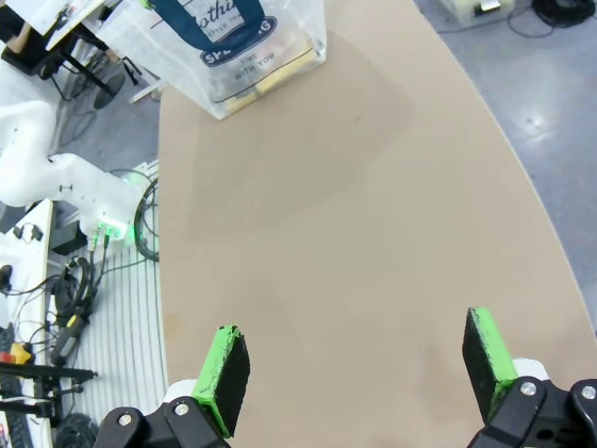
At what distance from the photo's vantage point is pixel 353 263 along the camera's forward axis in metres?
0.453

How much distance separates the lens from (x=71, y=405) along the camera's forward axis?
3.006 ft

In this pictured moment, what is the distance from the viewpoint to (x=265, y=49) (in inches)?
21.34

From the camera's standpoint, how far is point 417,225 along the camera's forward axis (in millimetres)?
434

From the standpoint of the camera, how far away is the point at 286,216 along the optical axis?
52.5cm

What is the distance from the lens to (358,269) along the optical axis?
1.468 feet

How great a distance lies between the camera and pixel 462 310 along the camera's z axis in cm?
37.3

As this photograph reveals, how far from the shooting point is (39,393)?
2.788 ft

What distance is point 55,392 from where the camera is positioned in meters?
0.899
